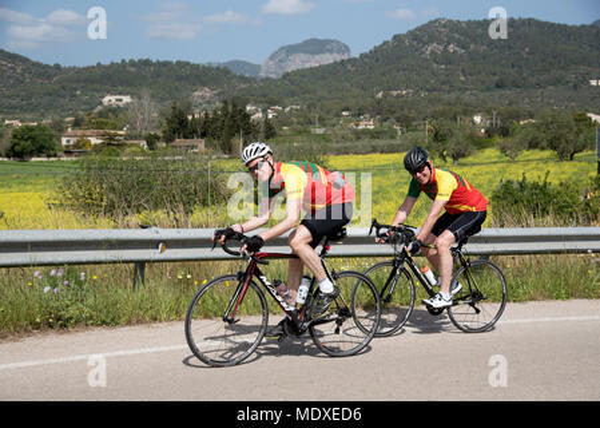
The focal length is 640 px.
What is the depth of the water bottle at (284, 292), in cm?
550.4
